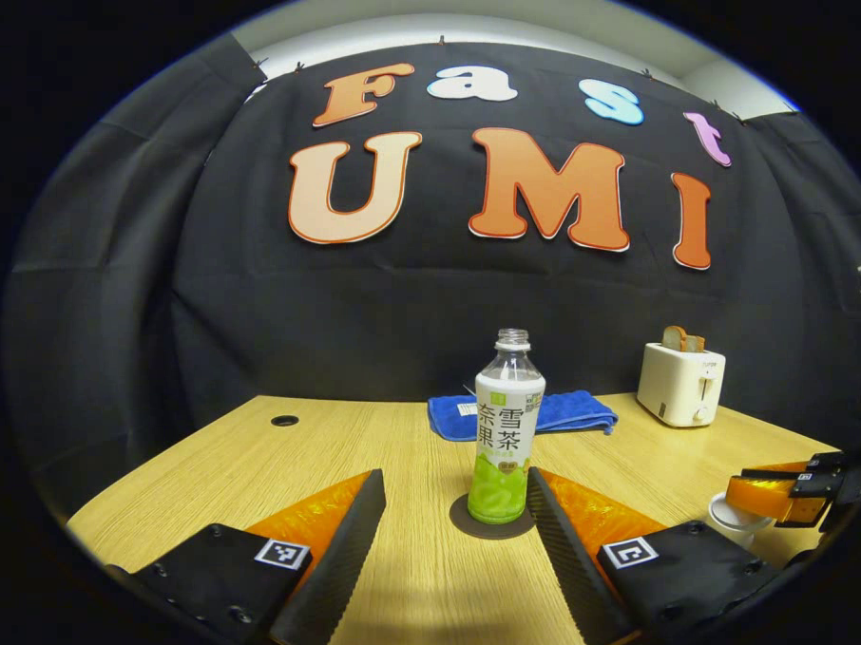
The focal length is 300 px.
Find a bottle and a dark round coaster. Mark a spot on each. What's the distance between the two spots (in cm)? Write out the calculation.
Bottle: at (509, 390), depth: about 8.6 cm
Dark round coaster: at (475, 528), depth: about 9.1 cm
Offset across the image: about 6.1 cm
Depth offset = 9.1 - 8.6 = 0.5 cm
Distance = sqrt(offset across the image^2 + depth offset^2) = sqrt(6.1^2 + 0.5^2) = 6.1 cm
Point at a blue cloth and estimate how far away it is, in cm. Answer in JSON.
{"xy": [572, 411], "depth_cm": 19.2}
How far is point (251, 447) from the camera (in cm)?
13.2
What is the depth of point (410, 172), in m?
0.198
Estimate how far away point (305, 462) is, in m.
0.130
